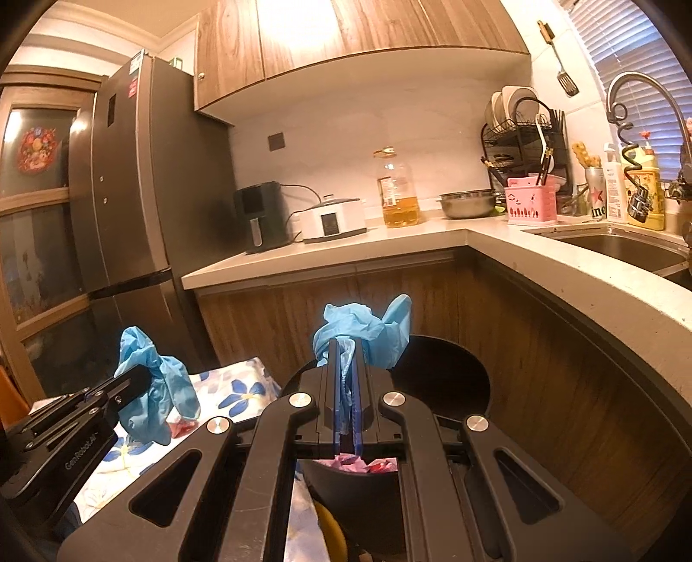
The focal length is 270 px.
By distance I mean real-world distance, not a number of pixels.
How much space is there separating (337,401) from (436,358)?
28.0 cm

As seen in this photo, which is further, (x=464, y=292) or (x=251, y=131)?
(x=251, y=131)

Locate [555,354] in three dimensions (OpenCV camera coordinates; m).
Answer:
(0.324, 0.110, 0.306)

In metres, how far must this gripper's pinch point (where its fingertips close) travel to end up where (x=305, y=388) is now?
0.046

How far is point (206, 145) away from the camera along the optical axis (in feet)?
3.374

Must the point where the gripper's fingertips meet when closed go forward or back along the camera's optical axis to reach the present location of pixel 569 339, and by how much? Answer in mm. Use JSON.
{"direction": "forward", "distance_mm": 137}

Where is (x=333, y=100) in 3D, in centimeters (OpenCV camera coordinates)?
(-5.6, -91.8, 112.4)

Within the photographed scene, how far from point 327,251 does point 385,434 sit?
0.710 meters

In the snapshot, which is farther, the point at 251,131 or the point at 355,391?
the point at 251,131

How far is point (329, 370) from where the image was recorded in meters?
0.093

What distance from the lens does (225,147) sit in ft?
3.915

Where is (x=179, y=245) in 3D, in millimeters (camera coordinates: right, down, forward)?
(-621, -140, 866)

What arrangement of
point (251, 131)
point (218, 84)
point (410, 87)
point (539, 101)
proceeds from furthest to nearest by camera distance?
1. point (251, 131)
2. point (410, 87)
3. point (218, 84)
4. point (539, 101)

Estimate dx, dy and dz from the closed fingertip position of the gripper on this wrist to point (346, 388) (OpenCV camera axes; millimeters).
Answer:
(0, 2, -38)

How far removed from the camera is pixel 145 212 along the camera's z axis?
691 mm

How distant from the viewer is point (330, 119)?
3.799 ft

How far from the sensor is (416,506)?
0.042 m

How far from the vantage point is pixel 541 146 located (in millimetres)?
770

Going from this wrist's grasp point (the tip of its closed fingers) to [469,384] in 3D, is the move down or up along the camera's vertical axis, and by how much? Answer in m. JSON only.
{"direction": "down", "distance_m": 0.080}

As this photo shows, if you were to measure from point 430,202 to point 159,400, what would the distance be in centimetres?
127.4

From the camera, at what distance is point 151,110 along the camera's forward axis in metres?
0.645

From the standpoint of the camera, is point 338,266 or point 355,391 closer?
point 355,391

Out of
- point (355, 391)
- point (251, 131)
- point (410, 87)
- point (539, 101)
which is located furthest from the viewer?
point (251, 131)

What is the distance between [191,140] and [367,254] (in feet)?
3.070

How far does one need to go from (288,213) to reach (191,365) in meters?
0.848

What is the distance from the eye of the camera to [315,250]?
0.792 meters

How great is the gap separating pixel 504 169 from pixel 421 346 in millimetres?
1106
